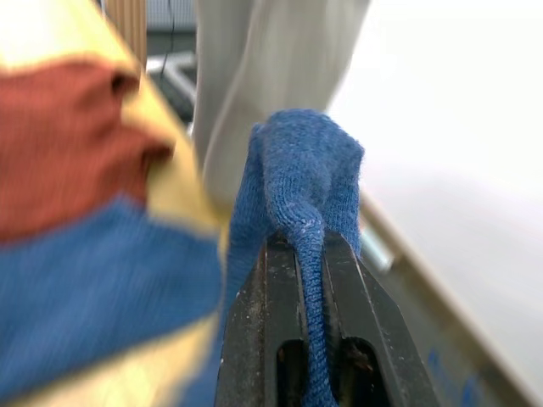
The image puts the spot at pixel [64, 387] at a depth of 17 centimeters.
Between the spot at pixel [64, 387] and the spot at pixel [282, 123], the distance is 17 centimeters.
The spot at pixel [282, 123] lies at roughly 11 centimeters from the camera.
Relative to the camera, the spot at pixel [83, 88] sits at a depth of 30 centimeters.
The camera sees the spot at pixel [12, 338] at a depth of 16 centimeters.
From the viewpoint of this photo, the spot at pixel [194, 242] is 23 centimeters away.
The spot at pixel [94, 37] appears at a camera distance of 41 centimeters.
